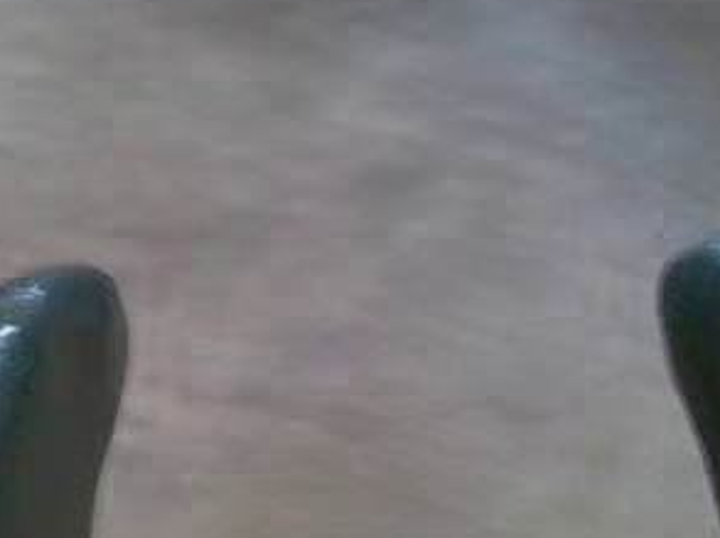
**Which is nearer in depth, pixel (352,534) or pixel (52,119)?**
pixel (352,534)

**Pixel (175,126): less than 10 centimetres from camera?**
no

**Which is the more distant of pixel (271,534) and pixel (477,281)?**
pixel (477,281)

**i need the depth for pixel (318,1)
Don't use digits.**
thirty-one centimetres

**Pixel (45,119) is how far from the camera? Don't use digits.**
twenty-eight centimetres

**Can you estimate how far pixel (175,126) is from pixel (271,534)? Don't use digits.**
twelve centimetres

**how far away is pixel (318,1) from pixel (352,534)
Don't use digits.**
eighteen centimetres

